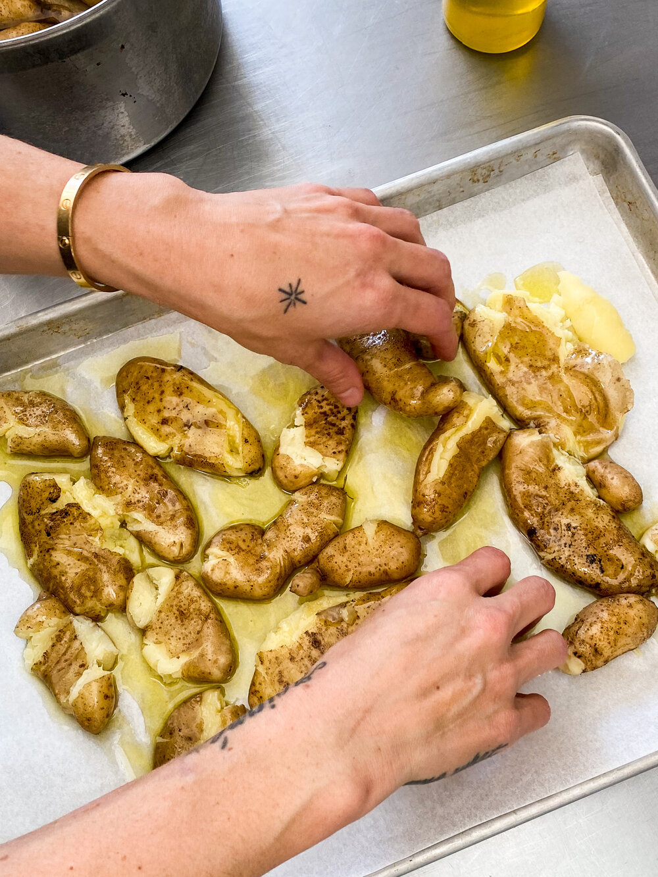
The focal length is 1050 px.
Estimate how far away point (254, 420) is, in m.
0.570
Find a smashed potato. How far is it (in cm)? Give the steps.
Pixel: (547, 373)
Opposite edges: (474, 308), (616, 436)
Size in the image = sqrt((616 - 474)^2 + (436 - 308)^2) = 191 px
True size ≈ 10.2 cm
Depth = focal length * true size / size in the image = 1050 * 10.2 / 191 = 56.1 cm
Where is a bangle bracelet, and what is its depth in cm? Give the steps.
Pixel: (68, 224)
Opposite edges: (78, 285), (81, 168)
Size in the image = sqrt((81 - 78)^2 + (285 - 168)^2) = 117 px
True size ≈ 5.3 cm
Depth = focal length * true size / size in the image = 1050 * 5.3 / 117 = 47.6 cm
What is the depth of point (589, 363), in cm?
55.7
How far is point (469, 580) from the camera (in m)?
0.469
